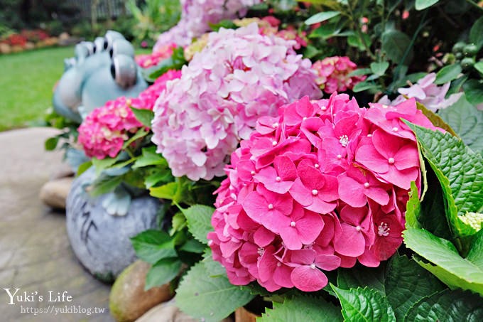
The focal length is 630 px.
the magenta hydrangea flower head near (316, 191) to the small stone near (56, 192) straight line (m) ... 0.67
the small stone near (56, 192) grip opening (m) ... 0.06
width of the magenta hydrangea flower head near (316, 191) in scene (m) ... 0.20
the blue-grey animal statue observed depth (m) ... 0.87
